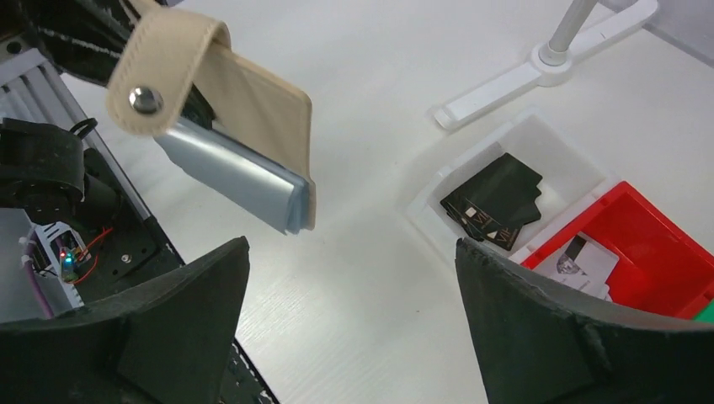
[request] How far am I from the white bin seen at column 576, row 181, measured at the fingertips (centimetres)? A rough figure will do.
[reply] 36 cm
